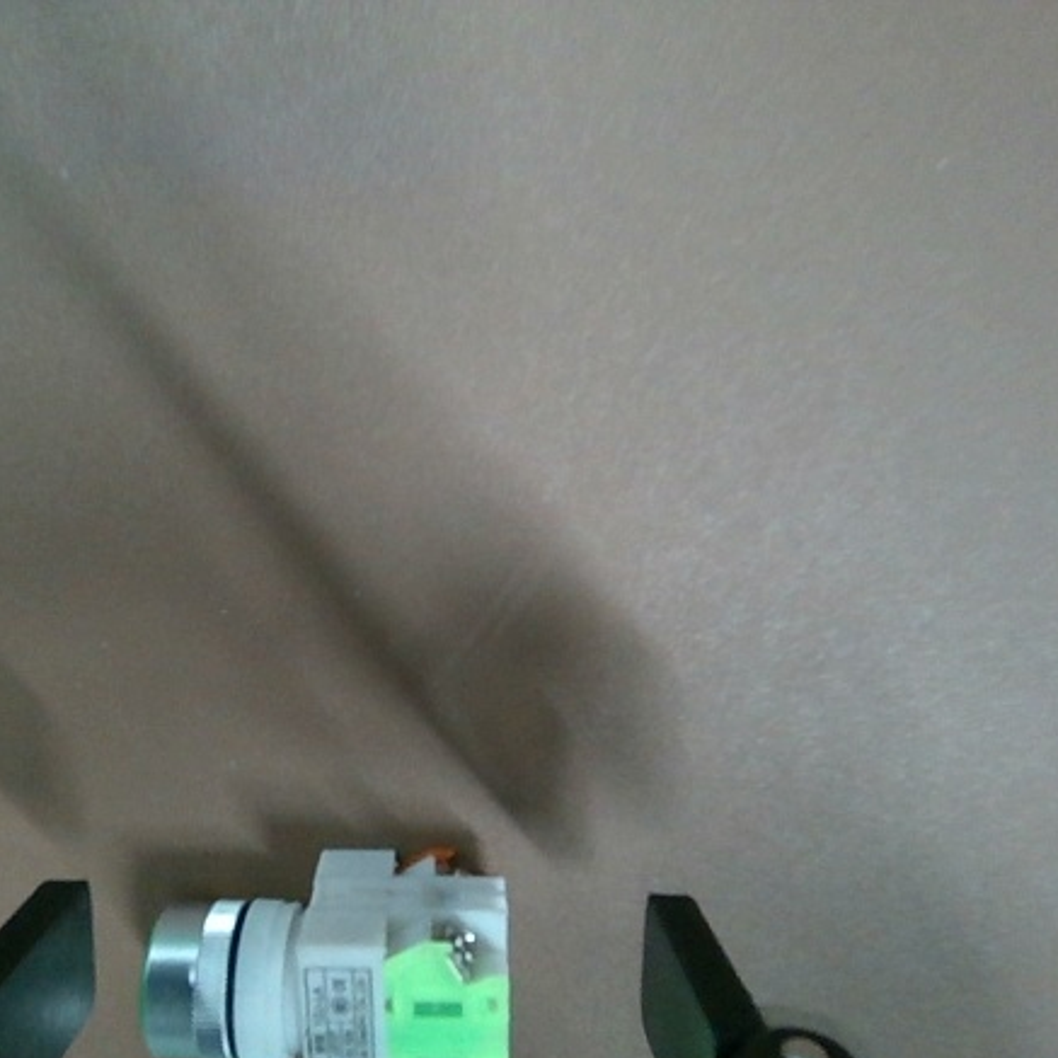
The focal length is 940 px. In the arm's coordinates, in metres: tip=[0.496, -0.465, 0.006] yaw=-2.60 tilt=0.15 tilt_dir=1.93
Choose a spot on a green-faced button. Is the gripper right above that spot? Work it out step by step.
Green-faced button: pixel (374, 1005)
Spot straight below the gripper: (370, 946)
Offset right in the picture ≈ 0.002 m
Offset up in the picture ≈ 0.001 m
Picture right, in the arm's axes = (cos(yaw), sin(yaw)) = (cos(-2.60), sin(-2.60)) = (-0.857, -0.516)
Picture up, in the arm's axes = (-sin(yaw), cos(yaw)) = (0.516, -0.857)
Move = offset right · picture right + offset up · picture up = 0.002 · (-0.857, -0.516) + 0.001 · (0.516, -0.857) = (-0.001, -0.002) m
New position = tip + move = (0.496, -0.465) + (-0.001, -0.002) = (0.495, -0.467) m
Distance to move = √((-0.001)² + (-0.002)²) = 0.002 m
Lined up (within 0.02 m)? 0.002 < 0.02, so yes
